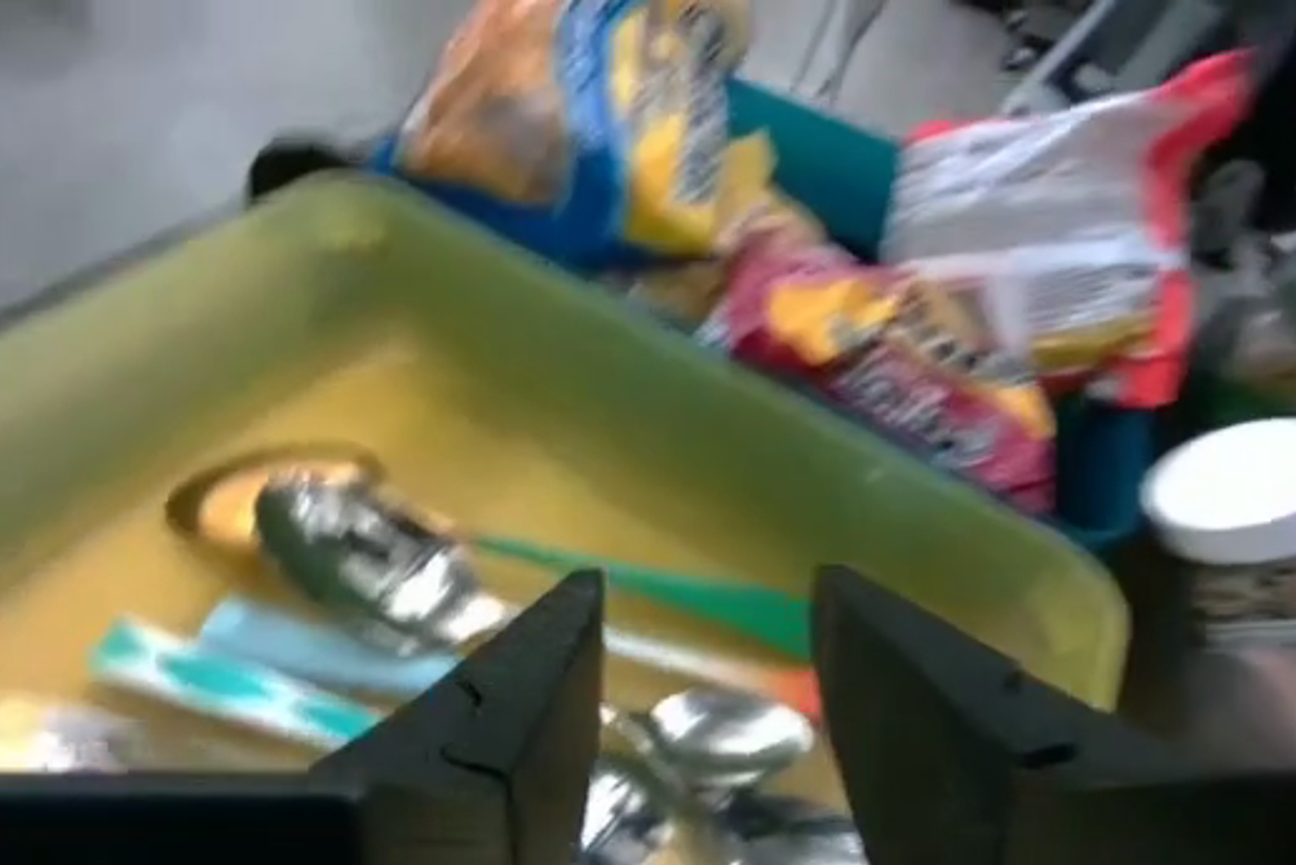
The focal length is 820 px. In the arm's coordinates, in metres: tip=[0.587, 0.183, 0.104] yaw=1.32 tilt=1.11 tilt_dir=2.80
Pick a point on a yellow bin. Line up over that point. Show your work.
Yellow bin: pixel (830, 465)
Going straight down, the gripper lands at: (589, 863)
Offset right in the image ≈ 0.055 m
Offset up in the image ≈ 0.089 m
Image right, in the arm's axes = (cos(yaw), sin(yaw)) = (cos(1.32), sin(1.32)) = (0.248, 0.969)
Image up, in the arm's axes = (-sin(yaw), cos(yaw)) = (-0.969, 0.248)
Move = offset right * image right + offset up * image up = 0.055 * (0.248, 0.969) + 0.089 * (-0.969, 0.248) = (-0.073, 0.075) m
New position = tip + move = (0.587, 0.183) + (-0.073, 0.075) = (0.514, 0.258) m
Length of the move = sqrt((-0.073)^2 + 0.075^2) = 0.105 m
Lined up before moving (within 0.02 m)? 0.105 >= 0.02, so no
